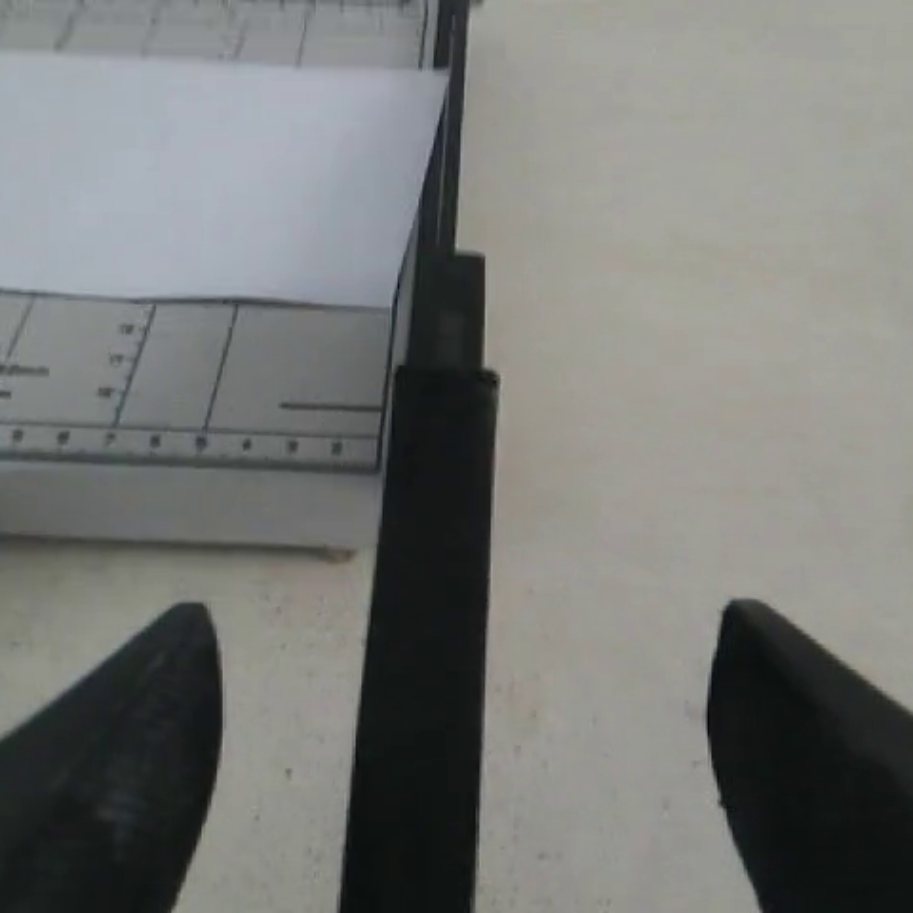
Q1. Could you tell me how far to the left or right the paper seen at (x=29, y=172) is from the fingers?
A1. The off-center distance of the paper from the gripper centerline is 0.123 metres left.

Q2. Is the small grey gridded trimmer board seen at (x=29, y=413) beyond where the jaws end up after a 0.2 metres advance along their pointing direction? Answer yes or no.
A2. No

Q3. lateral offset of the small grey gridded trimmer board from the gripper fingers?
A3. To line the gripper up with the small grey gridded trimmer board, it needs to move 0.099 metres left.

